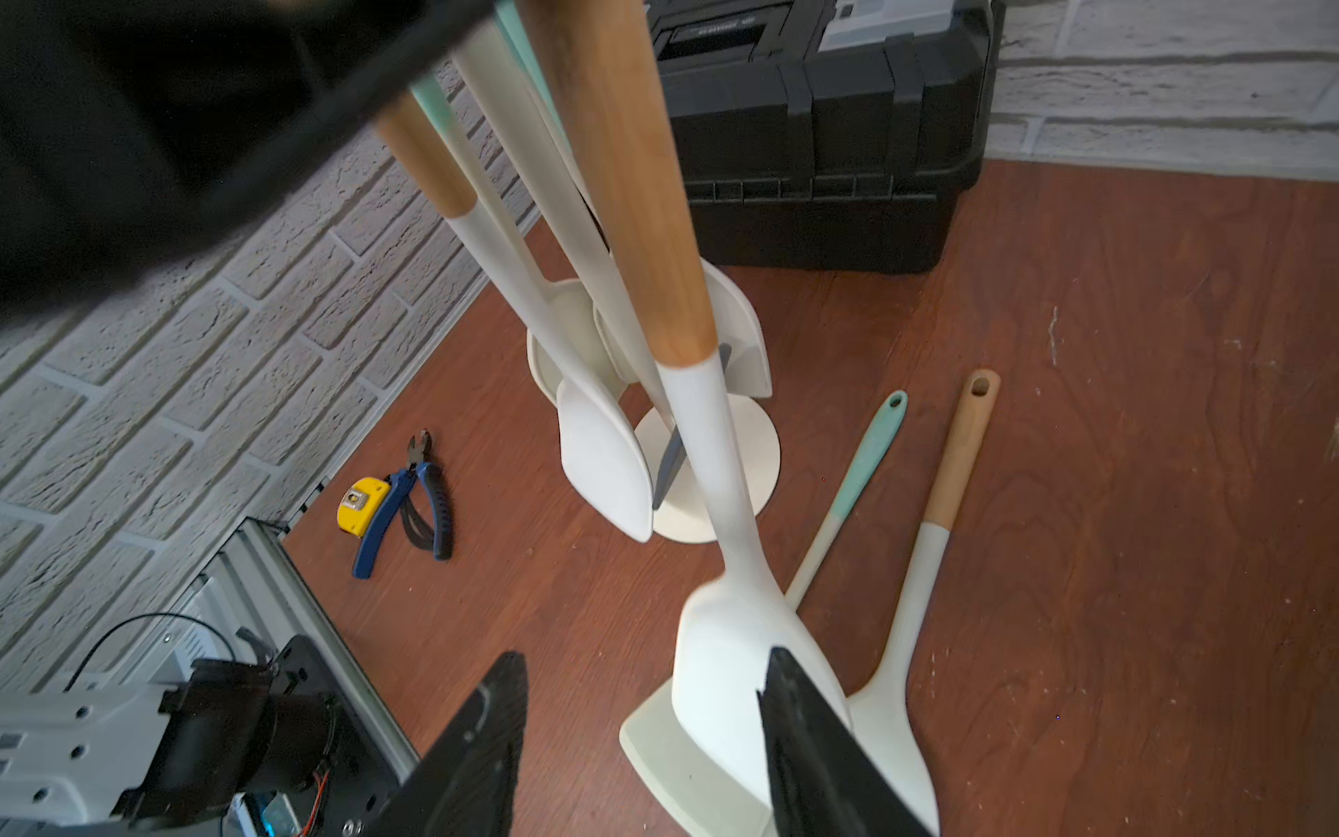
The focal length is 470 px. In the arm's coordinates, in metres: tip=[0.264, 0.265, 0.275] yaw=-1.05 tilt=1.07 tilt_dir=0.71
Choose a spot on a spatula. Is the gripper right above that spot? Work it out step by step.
Spatula: at (674, 216)
Going straight down, the gripper lands at: (733, 705)
Error right in the picture ≈ 0.020 m, ignoring height (the point only appears left of the landing spot because of the viewpoint)
Error up in the picture ≈ 0.073 m
Picture right, in the arm's axes = (cos(yaw), sin(yaw)) = (cos(-1.05), sin(-1.05)) = (0.498, -0.867)
Picture up, in the arm's axes = (-sin(yaw), cos(yaw)) = (0.867, 0.498)
Move = error right · picture right + error up · picture up = 0.020 · (0.498, -0.867) + 0.073 · (0.867, 0.498) = (0.073, 0.019) m
New position = tip + move = (0.264, 0.265) + (0.073, 0.019) = (0.337, 0.284) m
Distance to move = √(0.073² + 0.019²) = 0.075 m
Lined up (within 0.02 m)? 0.075 ≥ 0.02, so no
